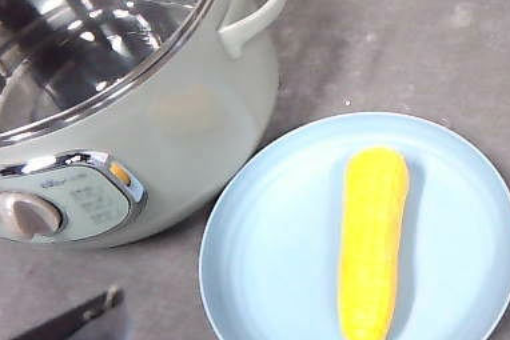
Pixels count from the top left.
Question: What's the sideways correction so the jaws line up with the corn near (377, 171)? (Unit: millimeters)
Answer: right 23 mm

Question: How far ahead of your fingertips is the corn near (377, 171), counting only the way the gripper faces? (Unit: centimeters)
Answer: 23.9 cm

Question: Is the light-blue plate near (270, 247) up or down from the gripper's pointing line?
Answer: down

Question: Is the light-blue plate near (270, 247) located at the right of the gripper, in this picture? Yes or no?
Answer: no

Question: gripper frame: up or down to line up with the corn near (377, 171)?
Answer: down

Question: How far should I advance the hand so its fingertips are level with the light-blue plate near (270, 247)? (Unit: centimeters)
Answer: 24.6 cm

